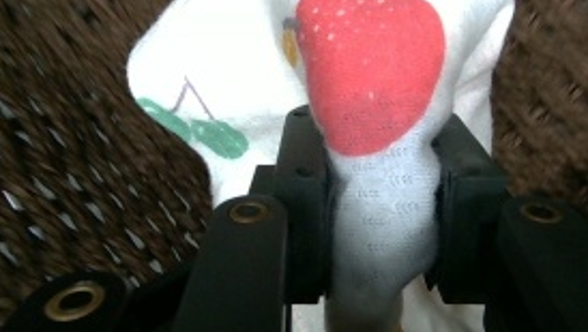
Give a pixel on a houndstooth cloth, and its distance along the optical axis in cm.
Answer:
No houndstooth cloth in this image
Point to the white cloth, then give the depth in cm.
Answer:
x=331, y=80, 7.6 cm
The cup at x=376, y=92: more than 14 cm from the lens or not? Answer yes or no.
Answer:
No cup in view
